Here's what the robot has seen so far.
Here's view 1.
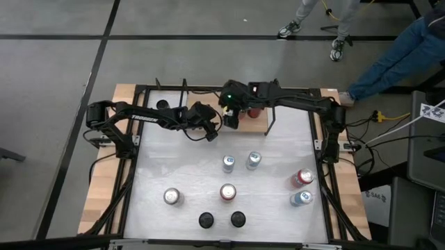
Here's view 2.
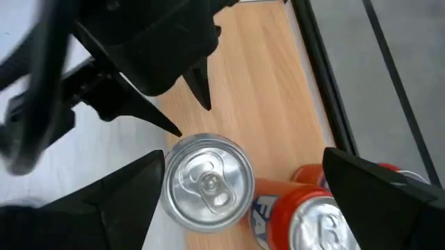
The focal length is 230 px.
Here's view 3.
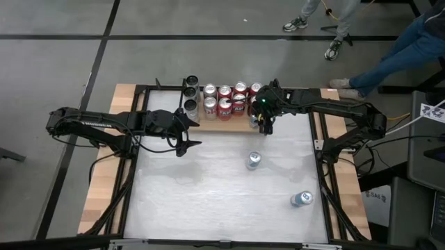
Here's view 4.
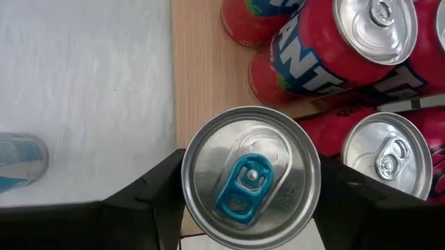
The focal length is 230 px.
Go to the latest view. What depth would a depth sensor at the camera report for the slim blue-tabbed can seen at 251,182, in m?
around 0.086 metres
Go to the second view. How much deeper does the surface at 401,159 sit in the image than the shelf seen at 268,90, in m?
around 1.104 metres
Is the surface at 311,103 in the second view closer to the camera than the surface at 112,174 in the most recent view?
no
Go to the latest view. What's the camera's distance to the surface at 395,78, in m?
around 0.153 metres
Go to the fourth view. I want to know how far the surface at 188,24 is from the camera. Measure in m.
around 0.229 metres
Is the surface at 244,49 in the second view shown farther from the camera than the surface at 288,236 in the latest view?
yes
